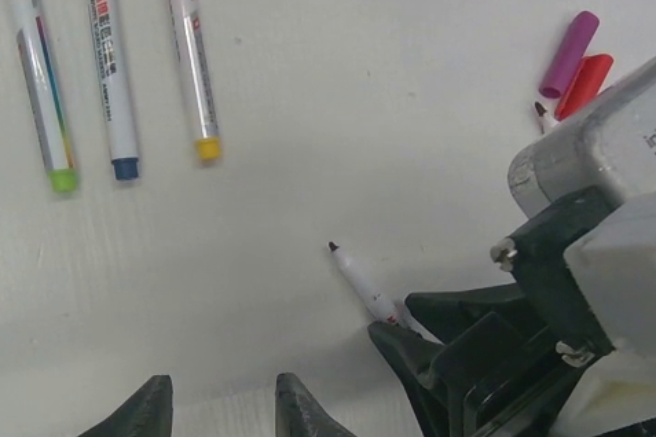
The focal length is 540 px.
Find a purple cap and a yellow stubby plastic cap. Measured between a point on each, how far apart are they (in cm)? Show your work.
Purple cap: at (581, 32), depth ~ 25.9 cm
Yellow stubby plastic cap: at (208, 146), depth ~ 21.3 cm
Gap in the image plane ~ 19.1 cm
Depth gap = 25.9 - 21.3 = 4.6 cm
Distance = sqrt(gap in the image plane**2 + depth gap**2) = sqrt(19.1**2 + 4.6**2) = 19.6 cm
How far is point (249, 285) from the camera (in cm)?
23.2
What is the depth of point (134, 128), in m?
0.210
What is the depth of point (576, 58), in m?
0.260
